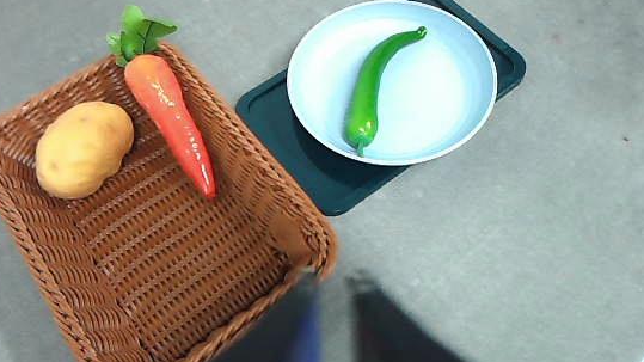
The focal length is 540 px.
How far is it from the plate near (439,81) over to the carrot near (152,83)? Use cm. Answer in JSON. -> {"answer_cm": 27.5}
How far is it from the pepper near (362,121) over to the wicker basket near (152,272)? Use cm. Answer in JSON. -> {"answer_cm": 22.3}
To pick up the plate, how wide is it across? Use cm. Answer in JSON. -> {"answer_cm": 20.2}
If I'm looking through this camera, how far away is the wicker basket? Use cm. Answer in JSON. -> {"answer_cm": 44.9}
